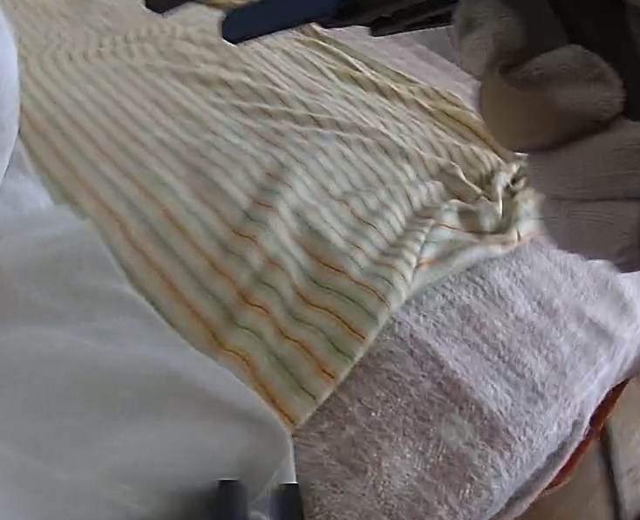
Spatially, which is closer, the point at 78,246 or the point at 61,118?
the point at 78,246

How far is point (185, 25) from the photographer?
14.31 inches

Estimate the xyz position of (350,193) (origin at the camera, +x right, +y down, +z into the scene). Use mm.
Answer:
(13, -29, 230)

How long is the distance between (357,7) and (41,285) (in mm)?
160

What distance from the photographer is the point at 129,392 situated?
0.124 metres

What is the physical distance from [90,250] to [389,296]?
100mm

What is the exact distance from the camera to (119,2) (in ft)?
1.260

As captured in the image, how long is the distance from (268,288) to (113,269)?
0.050 metres

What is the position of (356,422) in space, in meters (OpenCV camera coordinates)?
(0.011, 0.045, 0.145)

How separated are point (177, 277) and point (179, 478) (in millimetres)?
71

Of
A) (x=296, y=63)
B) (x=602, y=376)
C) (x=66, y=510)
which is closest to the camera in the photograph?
(x=66, y=510)

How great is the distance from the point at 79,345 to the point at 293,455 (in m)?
0.063

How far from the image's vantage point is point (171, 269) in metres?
0.169

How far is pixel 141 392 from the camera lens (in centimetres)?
12.5

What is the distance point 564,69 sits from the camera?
0.126 metres

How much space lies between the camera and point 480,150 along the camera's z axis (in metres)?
0.315

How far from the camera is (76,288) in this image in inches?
5.75

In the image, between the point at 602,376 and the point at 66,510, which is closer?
the point at 66,510

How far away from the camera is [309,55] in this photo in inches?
14.82

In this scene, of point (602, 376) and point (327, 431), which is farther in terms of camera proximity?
point (602, 376)

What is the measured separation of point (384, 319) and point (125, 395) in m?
0.088

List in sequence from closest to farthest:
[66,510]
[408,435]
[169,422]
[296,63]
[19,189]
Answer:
[66,510] < [169,422] < [408,435] < [19,189] < [296,63]

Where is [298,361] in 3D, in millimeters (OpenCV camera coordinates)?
(-6, 29, 152)
